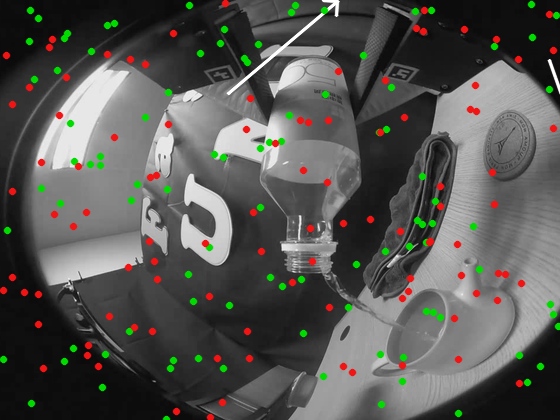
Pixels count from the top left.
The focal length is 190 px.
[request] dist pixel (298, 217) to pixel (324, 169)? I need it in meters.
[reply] 0.030
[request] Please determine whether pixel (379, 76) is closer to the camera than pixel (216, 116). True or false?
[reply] true
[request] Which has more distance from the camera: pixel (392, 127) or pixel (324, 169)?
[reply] pixel (392, 127)
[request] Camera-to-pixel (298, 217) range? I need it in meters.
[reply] 0.094
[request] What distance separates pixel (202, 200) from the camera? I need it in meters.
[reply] 0.676
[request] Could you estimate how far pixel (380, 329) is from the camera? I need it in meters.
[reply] 0.228
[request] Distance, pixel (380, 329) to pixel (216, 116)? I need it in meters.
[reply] 0.873
